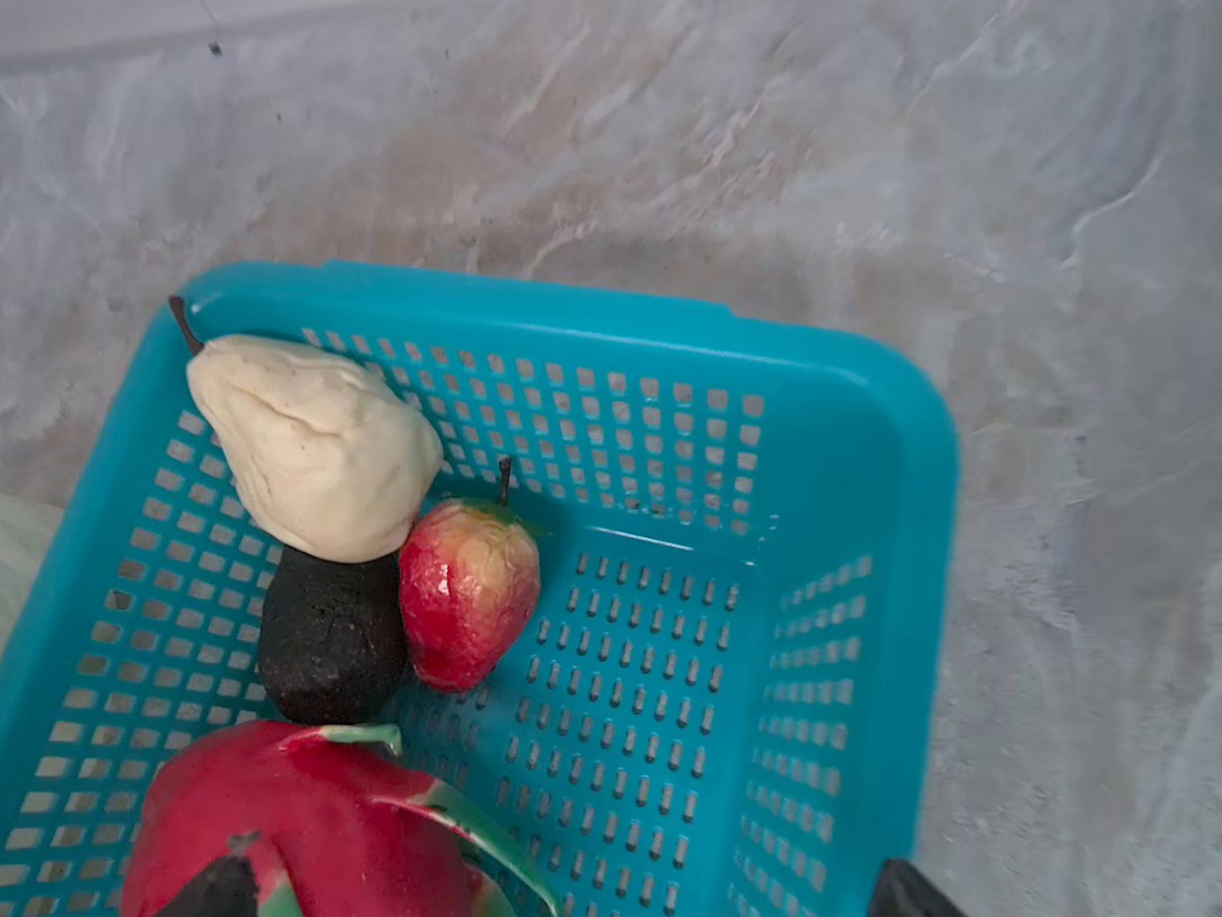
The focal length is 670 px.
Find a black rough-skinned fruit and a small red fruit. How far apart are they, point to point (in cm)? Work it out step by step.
Black rough-skinned fruit: at (329, 637), depth ~ 24.3 cm
Small red fruit: at (469, 593), depth ~ 24.0 cm
Gap in the image plane ~ 5.3 cm
Depth gap = 24.3 - 24.0 = 0.3 cm
Straight-line distance = sqrt(gap in the image plane**2 + depth gap**2) = sqrt(5.3**2 + 0.3**2) = 5.3 cm
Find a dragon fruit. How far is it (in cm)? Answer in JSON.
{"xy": [345, 834], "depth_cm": 19.3}
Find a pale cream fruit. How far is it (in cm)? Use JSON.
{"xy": [313, 445], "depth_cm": 21.6}
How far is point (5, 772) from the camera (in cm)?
20.4
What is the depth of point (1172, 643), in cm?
22.6
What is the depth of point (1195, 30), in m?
0.286
